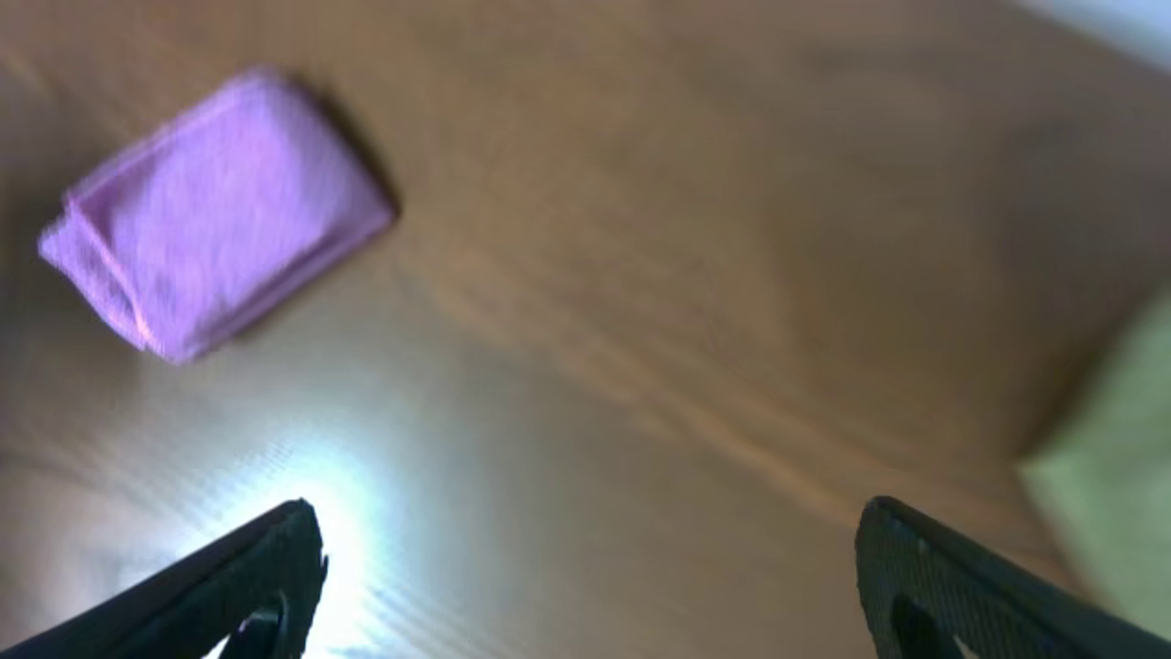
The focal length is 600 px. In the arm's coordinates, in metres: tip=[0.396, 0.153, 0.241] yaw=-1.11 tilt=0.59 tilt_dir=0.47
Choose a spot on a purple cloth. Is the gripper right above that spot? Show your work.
Purple cloth: pixel (238, 202)
Going straight down, the gripper lands at: (583, 459)
Offset right in the image ≈ -0.184 m
Offset up in the image ≈ 0.134 m
Image right, in the arm's axes = (cos(yaw), sin(yaw)) = (cos(-1.11), sin(-1.11)) = (0.445, -0.896)
Image up, in the arm's axes = (-sin(yaw), cos(yaw)) = (0.896, 0.445)
Move = offset right * image right + offset up * image up = -0.184 * (0.445, -0.896) + 0.134 * (0.896, 0.445) = (0.038, 0.224) m
Target = tip + move = (0.396, 0.153) + (0.038, 0.224) = (0.434, 0.377) m
Length of the move = sqrt(0.038^2 + 0.224^2) = 0.227 m
Lined up (within 0.02 m)? 0.227 >= 0.02, so no
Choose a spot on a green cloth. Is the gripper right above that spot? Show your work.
Green cloth: pixel (1100, 473)
Going straight down, the gripper lands at: (583, 459)
Offset right in the image ≈ 0.270 m
Offset up in the image ≈ -0.005 m
Image right, in the arm's axes = (cos(yaw), sin(yaw)) = (cos(-1.11), sin(-1.11)) = (0.445, -0.896)
Image up, in the arm's axes = (-sin(yaw), cos(yaw)) = (0.896, 0.445)
Move = offset right * image right + offset up * image up = 0.270 * (0.445, -0.896) + (-0.005) * (0.896, 0.445) = (0.116, -0.244) m
Target = tip + move = (0.396, 0.153) + (0.116, -0.244) = (0.512, -0.091) m
Length of the move = sqrt(0.116^2 + (-0.244)^2) = 0.270 m
Lined up (within 0.02 m)? 0.270 >= 0.02, so no
